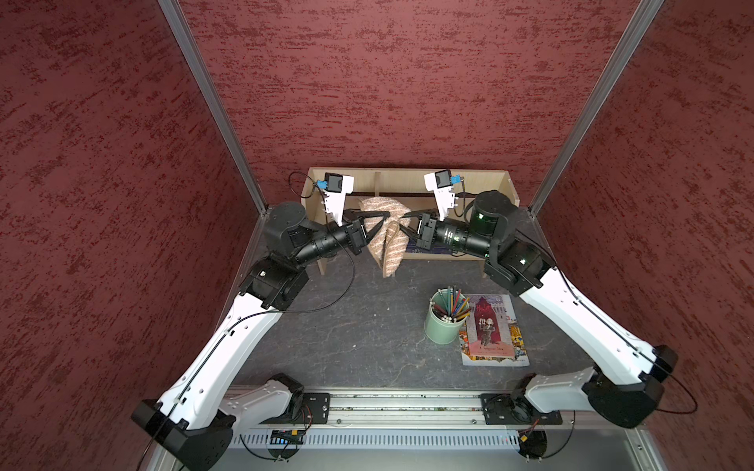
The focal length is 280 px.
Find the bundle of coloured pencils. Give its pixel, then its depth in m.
(452, 309), 0.825 m
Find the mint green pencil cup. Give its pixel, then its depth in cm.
(447, 309), 82.9 cm
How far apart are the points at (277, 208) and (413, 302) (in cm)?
63.2
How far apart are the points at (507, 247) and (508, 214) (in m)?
0.090
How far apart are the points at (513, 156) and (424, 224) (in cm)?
72.8
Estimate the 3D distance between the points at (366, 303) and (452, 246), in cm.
51.4
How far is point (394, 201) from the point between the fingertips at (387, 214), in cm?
3.0
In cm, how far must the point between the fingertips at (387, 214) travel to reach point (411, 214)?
5.0
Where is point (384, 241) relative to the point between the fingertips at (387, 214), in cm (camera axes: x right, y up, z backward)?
-0.6, -5.4, 1.2
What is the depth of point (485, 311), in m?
0.926
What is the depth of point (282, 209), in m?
0.452
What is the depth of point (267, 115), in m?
0.949
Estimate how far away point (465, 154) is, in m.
1.063
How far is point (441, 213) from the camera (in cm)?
51.8
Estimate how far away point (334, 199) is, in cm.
50.5
